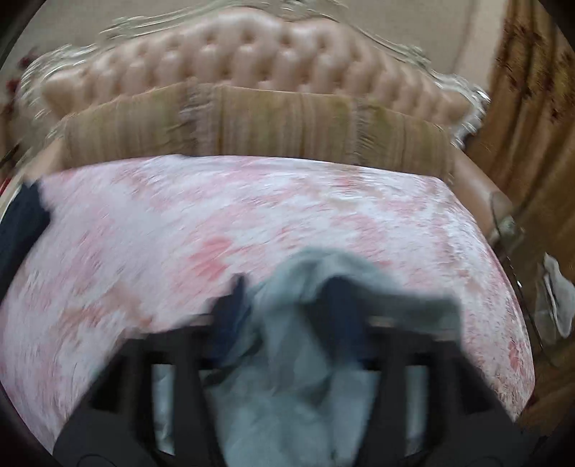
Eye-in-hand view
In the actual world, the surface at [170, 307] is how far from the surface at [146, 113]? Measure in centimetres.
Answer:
Roughly 57 cm in a straight line.
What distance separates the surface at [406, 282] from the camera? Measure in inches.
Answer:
12 in from the camera.
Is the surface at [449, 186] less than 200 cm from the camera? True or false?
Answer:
true
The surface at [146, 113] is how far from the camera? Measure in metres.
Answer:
The depth is 0.48 m.
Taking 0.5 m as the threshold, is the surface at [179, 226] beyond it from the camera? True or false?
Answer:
false
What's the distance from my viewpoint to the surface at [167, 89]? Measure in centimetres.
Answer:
Its depth is about 50 cm.
